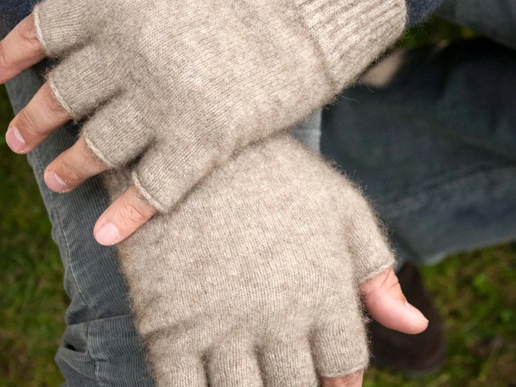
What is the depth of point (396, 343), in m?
0.843
